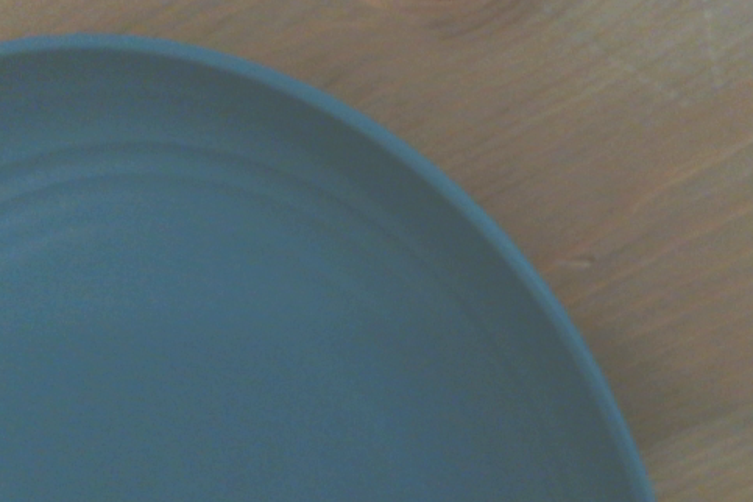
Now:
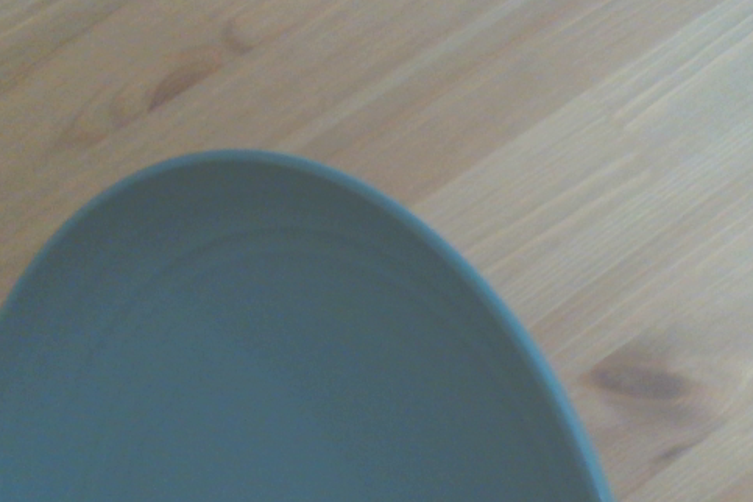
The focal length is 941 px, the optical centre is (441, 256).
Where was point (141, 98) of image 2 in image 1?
out of view
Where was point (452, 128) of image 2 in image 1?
out of view
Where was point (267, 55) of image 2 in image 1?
out of view
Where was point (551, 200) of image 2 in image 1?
out of view
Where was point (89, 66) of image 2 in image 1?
out of view
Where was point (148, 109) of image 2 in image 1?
out of view
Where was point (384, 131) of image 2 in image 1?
out of view
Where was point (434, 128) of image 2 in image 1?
out of view
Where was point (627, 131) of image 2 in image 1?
out of view
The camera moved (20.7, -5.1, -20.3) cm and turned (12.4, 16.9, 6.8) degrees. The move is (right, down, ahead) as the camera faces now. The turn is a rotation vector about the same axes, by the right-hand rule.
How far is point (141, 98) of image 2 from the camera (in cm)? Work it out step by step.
In image 1: out of view, so can't triangulate
Depth ≈ 39.4 cm
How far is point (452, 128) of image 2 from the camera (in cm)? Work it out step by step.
In image 1: out of view, so can't triangulate
Depth ≈ 39.2 cm
